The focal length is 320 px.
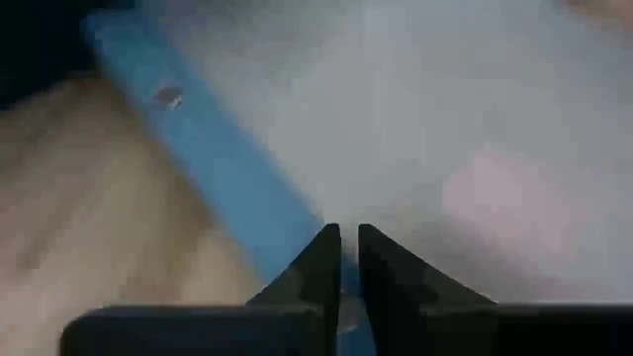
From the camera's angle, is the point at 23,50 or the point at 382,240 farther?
the point at 23,50

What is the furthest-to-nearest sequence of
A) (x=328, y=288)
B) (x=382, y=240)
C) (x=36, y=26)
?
(x=36, y=26), (x=382, y=240), (x=328, y=288)

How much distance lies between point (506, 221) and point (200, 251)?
109mm

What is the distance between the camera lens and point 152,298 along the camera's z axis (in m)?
0.105

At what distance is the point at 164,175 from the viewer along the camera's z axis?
0.400 feet

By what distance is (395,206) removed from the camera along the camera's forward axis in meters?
0.112

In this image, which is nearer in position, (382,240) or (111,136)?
(382,240)

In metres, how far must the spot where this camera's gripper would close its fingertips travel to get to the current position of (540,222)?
0.072

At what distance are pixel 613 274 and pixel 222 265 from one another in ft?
0.457

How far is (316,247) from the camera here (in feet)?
0.280

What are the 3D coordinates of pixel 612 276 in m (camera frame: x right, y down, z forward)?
(0.105, 0.034, 0.114)

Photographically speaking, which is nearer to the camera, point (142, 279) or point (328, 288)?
point (328, 288)

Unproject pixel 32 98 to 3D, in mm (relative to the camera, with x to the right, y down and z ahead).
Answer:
(-127, -37, 140)

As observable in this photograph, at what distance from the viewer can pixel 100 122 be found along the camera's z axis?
134 millimetres

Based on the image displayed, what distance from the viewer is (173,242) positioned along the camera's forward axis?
4.40 inches

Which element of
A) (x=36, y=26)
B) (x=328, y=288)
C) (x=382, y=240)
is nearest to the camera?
(x=328, y=288)

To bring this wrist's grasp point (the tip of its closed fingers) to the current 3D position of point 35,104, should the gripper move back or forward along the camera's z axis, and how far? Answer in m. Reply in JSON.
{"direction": "forward", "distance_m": 0.029}

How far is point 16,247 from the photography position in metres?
0.111

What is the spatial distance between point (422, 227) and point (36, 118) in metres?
0.165

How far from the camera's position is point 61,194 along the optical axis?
0.394ft

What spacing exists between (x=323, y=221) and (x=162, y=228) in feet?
0.190

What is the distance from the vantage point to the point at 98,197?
0.389 ft

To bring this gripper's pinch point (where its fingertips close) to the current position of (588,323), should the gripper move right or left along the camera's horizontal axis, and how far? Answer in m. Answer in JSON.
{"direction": "right", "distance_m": 0.020}

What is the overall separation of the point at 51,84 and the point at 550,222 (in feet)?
0.705

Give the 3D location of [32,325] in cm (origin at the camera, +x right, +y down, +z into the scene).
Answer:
(-9.0, 4.5, 10.0)

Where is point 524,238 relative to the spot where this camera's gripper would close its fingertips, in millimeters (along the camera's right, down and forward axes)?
(64, 2, 5)

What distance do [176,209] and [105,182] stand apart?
3.2 cm
